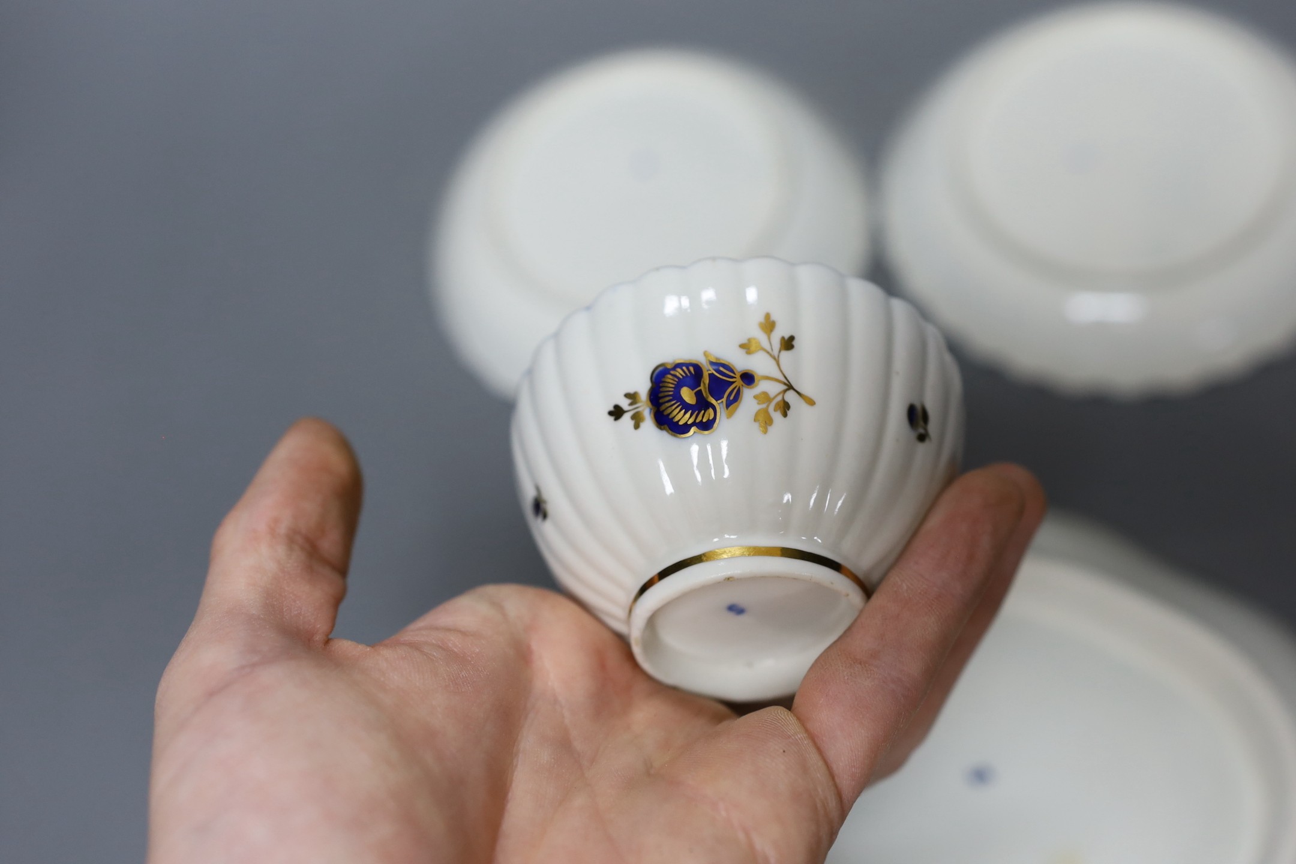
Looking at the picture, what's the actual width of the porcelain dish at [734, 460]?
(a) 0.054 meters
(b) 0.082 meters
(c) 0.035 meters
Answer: b
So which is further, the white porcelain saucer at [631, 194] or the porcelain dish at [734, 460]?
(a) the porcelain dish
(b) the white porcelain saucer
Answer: b
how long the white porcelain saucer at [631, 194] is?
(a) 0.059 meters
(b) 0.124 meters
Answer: b
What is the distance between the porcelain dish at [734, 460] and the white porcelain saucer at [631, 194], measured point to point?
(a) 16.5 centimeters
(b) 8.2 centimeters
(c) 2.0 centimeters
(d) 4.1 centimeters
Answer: a
